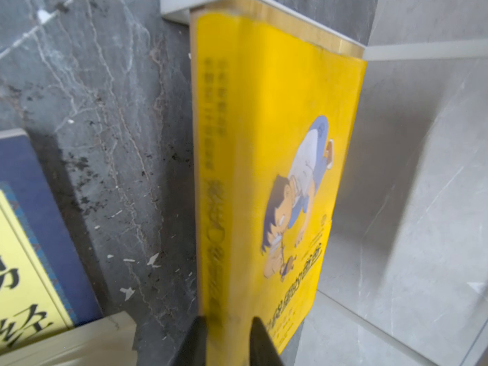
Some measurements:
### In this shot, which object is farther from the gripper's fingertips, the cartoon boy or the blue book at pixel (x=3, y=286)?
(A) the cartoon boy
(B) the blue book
(B) the blue book

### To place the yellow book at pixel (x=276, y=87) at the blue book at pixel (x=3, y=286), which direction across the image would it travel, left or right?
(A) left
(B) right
(A) left

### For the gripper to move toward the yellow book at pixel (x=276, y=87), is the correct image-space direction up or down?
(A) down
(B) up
(B) up

